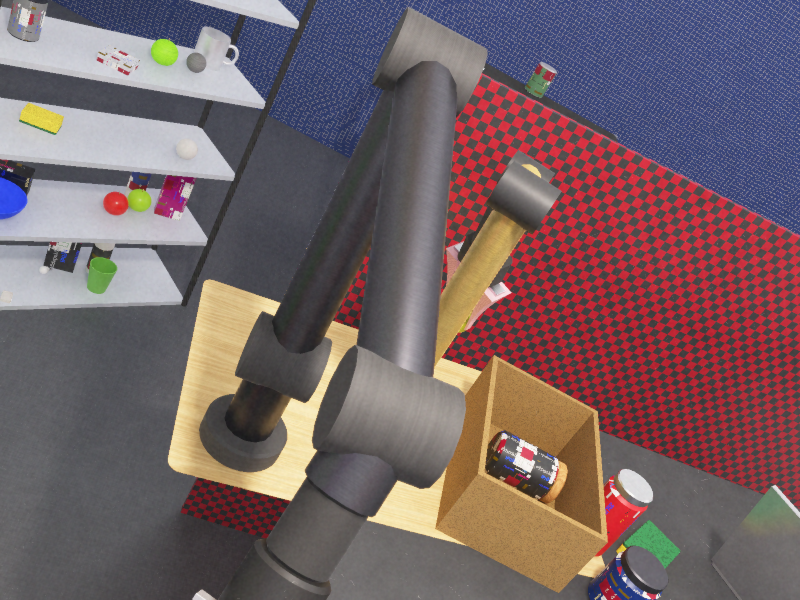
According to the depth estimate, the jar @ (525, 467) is 120 cm from the camera.
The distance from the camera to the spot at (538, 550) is 108 cm.
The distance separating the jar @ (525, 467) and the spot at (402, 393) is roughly 66 cm.
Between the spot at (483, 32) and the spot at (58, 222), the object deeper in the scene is the spot at (483, 32).
